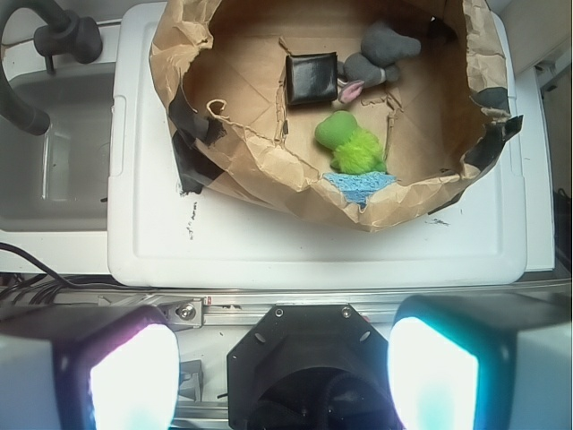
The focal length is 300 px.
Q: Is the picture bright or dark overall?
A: Bright overall
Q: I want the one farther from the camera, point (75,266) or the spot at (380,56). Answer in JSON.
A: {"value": "point (75,266)"}
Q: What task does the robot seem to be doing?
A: Picking items from a paper bag
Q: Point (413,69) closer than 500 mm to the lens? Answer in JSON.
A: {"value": true}
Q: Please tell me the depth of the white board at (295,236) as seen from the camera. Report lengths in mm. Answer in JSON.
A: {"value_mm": 288}
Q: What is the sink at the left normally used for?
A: It is normally used for washing things with water.
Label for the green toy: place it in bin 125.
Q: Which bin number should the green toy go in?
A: The green toy should go in bin 125.
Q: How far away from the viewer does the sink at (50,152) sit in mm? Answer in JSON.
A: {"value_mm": 327}
